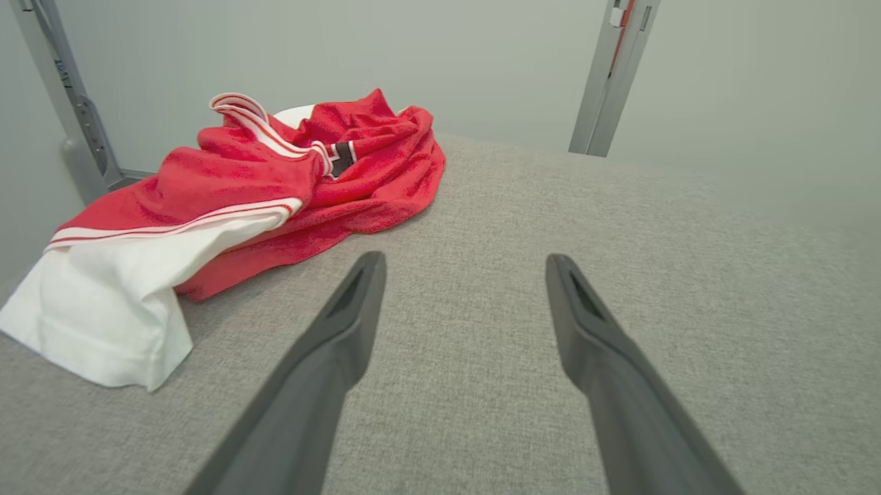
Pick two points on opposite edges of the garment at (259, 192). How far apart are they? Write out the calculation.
Real size ~ 28.1 cm
Endpoints: (29, 347), (388, 106)
Size in pixels = sqrt((388 - 29)**2 + (347 - 106)**2) = 432 px
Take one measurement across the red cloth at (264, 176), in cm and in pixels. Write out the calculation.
Real size ~ 25.8 cm
Endpoints: (104, 238), (429, 113)
Size in pixels = sqrt((429 - 104)**2 + (238 - 113)**2) = 348 px
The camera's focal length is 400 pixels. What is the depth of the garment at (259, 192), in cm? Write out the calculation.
Distance = focal length * real size / size in pixels = 400 * 28.1 / 432 = 26.0 cm
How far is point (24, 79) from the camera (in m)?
0.518
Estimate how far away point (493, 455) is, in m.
0.168
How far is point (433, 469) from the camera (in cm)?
16.2
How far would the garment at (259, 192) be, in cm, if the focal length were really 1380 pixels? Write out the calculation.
Distance = focal length * real size / size in pixels = 1380 * 28.1 / 432 = 89.8 cm
